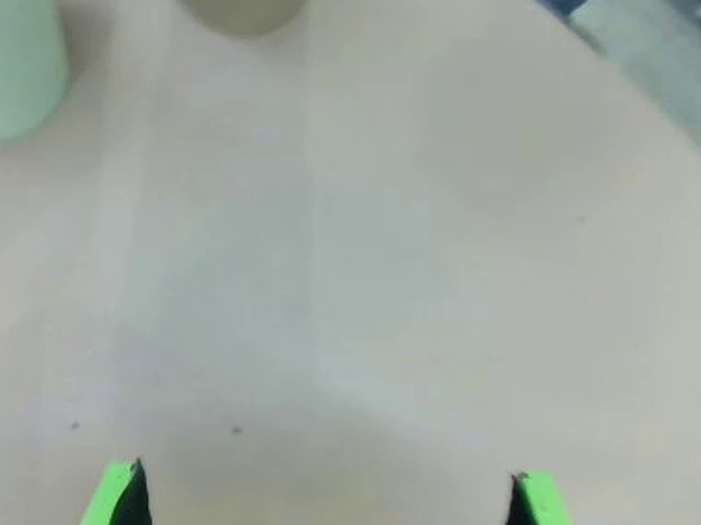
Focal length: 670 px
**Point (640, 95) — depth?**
14.3 inches

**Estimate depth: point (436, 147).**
12.9 inches

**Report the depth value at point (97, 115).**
11.6 inches

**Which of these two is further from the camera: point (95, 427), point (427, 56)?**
point (427, 56)

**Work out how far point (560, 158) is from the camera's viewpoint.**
13.5 inches

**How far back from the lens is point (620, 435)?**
12.9 inches

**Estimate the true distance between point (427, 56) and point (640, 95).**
5.3 inches

